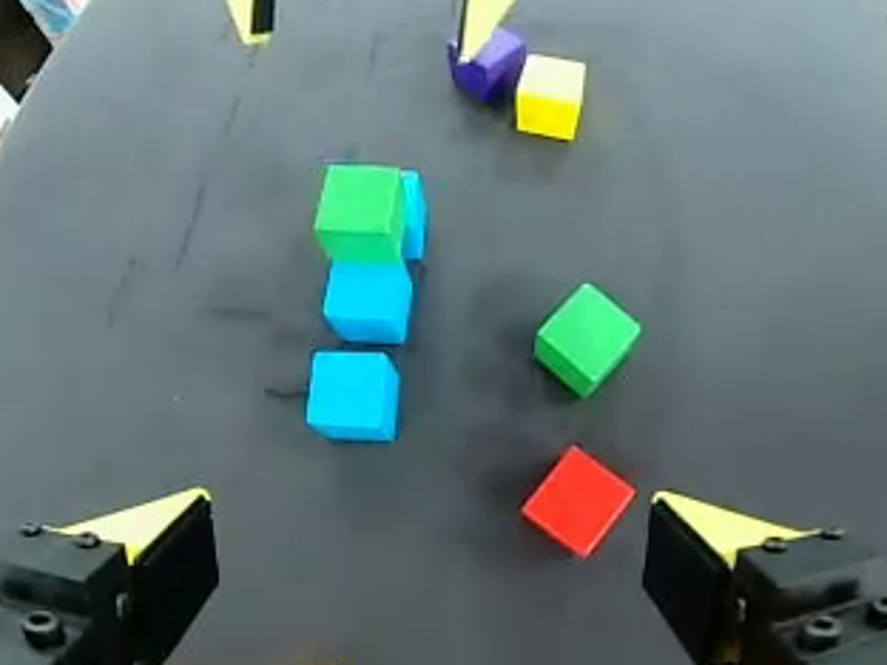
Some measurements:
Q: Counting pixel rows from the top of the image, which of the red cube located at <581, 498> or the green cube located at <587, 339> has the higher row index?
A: the red cube
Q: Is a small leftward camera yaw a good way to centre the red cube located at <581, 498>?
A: no
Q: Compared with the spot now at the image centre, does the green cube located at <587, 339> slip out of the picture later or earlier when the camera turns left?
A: earlier
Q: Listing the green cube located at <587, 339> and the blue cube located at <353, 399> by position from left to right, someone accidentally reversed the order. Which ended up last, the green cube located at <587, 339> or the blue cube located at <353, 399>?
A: the blue cube
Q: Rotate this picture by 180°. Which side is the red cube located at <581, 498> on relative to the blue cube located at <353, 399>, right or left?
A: left
